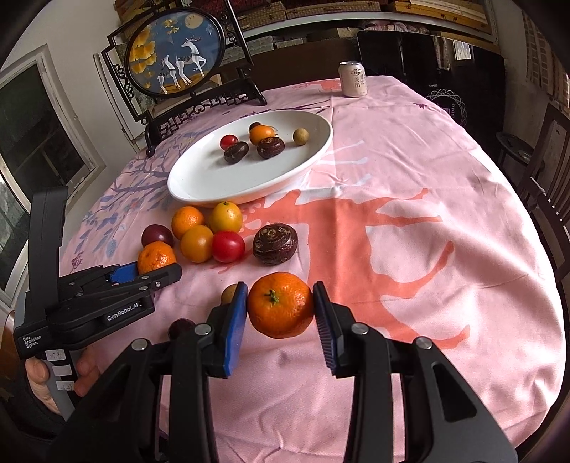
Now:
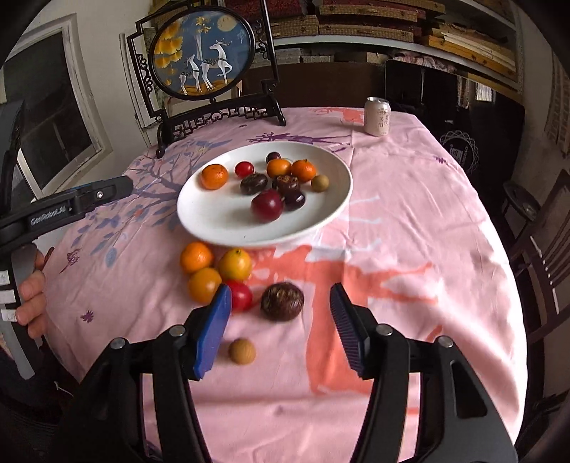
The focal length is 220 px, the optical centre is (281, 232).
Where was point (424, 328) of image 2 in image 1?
[434, 249]
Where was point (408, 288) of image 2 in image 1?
[407, 210]
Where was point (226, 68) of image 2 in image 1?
[201, 62]
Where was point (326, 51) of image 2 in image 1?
[298, 34]
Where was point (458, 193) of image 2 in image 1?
[443, 129]
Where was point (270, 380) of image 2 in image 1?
hidden
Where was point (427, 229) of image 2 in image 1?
[417, 160]
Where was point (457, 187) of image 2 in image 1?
[441, 124]
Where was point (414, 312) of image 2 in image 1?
[419, 233]
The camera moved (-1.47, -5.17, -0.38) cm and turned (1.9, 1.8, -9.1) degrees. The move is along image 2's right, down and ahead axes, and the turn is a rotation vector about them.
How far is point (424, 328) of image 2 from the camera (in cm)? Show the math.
Match in image 1: (434, 249)
Lens distortion: too large to triangulate
Estimated depth ≈ 16.0 cm
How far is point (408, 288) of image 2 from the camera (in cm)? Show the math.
Match in image 1: (407, 210)
Lens distortion: too large to triangulate
Estimated depth ≈ 18.7 cm
